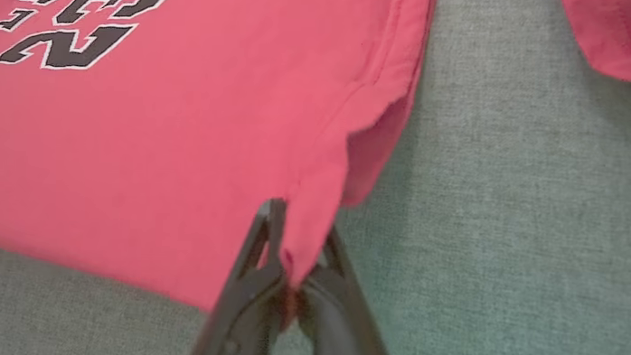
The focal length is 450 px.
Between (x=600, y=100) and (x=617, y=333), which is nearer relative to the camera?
(x=617, y=333)

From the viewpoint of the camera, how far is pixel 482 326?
14.9 cm

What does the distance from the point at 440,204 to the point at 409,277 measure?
0.029m

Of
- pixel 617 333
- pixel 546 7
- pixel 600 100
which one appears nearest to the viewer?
pixel 617 333

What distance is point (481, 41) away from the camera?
192 millimetres

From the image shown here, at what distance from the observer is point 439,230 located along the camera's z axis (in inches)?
6.45

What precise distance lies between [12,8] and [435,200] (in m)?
0.291

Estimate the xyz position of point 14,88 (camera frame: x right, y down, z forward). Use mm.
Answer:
(-153, -45, 215)

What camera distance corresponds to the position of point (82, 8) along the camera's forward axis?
0.255 m

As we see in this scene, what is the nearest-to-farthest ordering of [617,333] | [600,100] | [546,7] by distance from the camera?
[617,333], [600,100], [546,7]

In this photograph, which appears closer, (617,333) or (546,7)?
(617,333)

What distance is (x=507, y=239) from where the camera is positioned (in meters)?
0.157

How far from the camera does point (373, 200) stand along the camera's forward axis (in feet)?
0.571

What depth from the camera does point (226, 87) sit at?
0.195 m

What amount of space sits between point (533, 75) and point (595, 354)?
10.2 centimetres

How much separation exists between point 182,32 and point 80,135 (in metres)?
0.073

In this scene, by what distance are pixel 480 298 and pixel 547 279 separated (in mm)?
22

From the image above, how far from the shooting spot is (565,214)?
0.156 metres

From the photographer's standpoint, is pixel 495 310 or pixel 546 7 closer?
pixel 495 310

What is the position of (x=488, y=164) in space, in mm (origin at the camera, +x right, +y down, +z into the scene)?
(64, -5, 169)

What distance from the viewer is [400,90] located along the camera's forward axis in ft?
0.576

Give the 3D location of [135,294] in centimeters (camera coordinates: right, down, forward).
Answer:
(-7.6, 5.0, 18.4)
